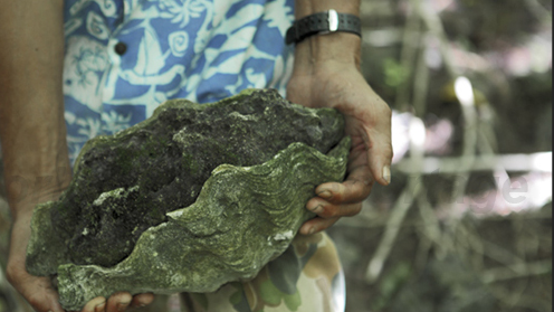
Please tell me how long the wristwatch is. Report lengths in cm. No need to be exact. -> 6 centimeters
